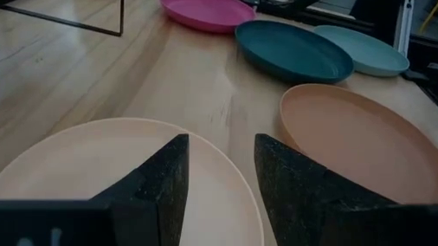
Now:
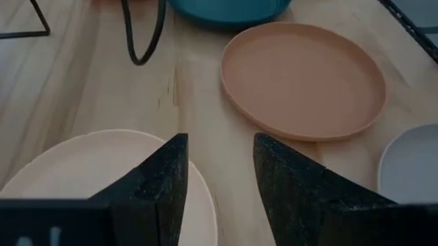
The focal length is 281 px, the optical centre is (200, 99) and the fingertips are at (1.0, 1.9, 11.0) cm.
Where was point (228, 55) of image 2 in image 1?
[287, 99]
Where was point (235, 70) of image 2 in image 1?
[292, 113]
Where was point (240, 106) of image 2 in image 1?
[296, 142]
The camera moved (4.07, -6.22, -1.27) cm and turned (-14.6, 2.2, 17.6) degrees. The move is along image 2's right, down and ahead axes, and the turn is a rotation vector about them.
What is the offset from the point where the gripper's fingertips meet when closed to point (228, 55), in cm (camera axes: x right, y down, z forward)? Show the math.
Match in image 1: (287, 99)
Lens distortion: small
With the camera's turn undone = (287, 99) rotated by (14.6, -2.2, -17.6) degrees = (264, 1)
Disparity in y = 1 − 55 = -54 px
Pixels from centre = 1 − 99 = -98 px
Depth = (focal length × move down − pixels from centre × move ahead) / disparity = (281 × (-6.22) − (-98) × (-1.27)) / (-54) = (-1747.82 − 124.46) / (-54) = -1872.28 / (-54) = 34.7 cm
Right of the camera = (x − centre x) × depth / focal length = (228 − 200) × 34.7 / 281 = 3.5 cm
Down from the camera = (y − centre y) × depth / focal length = (55 − 99) × 34.7 / 281 = -5.4 cm
From the fingertips = (right, down, depth) − fingertips = (3.5, -5.4, 34.7) − (1.0, 1.9, 11.0) = (2.5, -7.3, 23.7) cm
Between the fingers? no
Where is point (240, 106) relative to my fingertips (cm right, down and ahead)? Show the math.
Match in image 1: (296, 142)
Lens distortion: small
With the camera's turn undone = (296, 142) rotated by (14.6, -2.2, -17.6) degrees = (282, 42)
Disparity in y = 42 − 106 = -64 px
Pixels from centre = 42 − 99 = -57 px
Depth = (focal length × move down − pixels from centre × move ahead) / disparity = (281 × (-6.22) − (-57) × (-1.27)) / (-64) = (-1747.82 − 72.39) / (-64) = -1820.21 / (-64) = 28.4 cm
Right of the camera = (x − centre x) × depth / focal length = (240 − 200) × 28.4 / 281 = 4.0 cm
Down from the camera = (y − centre y) × depth / focal length = (106 − 99) × 28.4 / 281 = 0.7 cm
From the fingertips = (right, down, depth) − fingertips = (4.0, 0.7, 28.4) − (1.0, 1.9, 11.0) = (3.0, -1.2, 17.4) cm
Between the fingers? no
